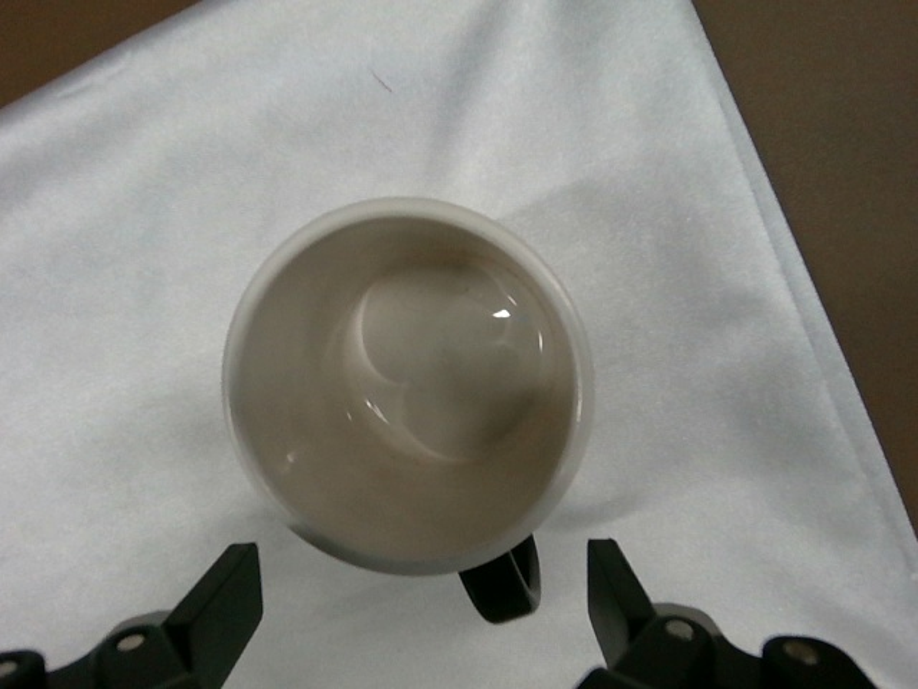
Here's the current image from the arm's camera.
1. Is the gripper to the left or right of the shiny white cloth at (578, 122) in the image?
left
2. which way does the shiny white cloth at (578, 122) need to move to get to the cup? left or right?
left
3. i'm wondering: would 0.1 m forward leave the fingertips short of the cup?
No
4. relative to the shiny white cloth at (578, 122), is the cup down or up in the photo
down
